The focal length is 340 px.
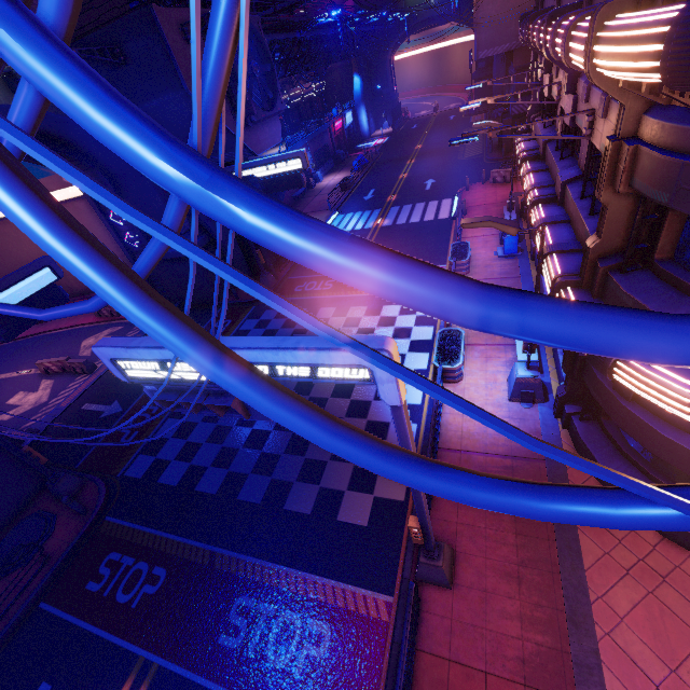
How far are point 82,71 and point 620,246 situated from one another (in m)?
8.83

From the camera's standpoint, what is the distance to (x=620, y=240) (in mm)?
6984

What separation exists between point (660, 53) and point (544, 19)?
7121mm

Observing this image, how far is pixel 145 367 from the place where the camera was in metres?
5.94

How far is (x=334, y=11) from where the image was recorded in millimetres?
23078

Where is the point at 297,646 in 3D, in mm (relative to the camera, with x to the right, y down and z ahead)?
(-1131, 7104, 8133)

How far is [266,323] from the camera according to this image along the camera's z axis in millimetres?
19609

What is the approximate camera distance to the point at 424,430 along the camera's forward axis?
38.5 feet

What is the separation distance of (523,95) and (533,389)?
31.2 meters

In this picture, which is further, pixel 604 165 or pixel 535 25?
pixel 535 25

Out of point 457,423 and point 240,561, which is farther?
point 457,423

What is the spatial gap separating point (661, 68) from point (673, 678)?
32.3ft

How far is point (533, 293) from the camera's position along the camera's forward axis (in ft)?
4.45

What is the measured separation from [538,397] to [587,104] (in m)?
8.08

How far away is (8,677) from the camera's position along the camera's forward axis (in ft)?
29.9

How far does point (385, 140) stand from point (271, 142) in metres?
37.3

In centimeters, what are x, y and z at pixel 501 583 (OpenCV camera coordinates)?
(360, 549, 793)

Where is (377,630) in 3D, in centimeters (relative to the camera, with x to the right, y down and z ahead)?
(76, 661, 799)

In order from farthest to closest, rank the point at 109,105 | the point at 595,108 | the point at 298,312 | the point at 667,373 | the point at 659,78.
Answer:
the point at 595,108, the point at 667,373, the point at 659,78, the point at 109,105, the point at 298,312

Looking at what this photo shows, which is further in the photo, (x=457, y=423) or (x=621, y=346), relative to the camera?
(x=457, y=423)

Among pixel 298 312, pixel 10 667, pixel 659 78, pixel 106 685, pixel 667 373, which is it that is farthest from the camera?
pixel 10 667

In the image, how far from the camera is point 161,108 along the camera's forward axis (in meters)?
15.9

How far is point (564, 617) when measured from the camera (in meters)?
7.25
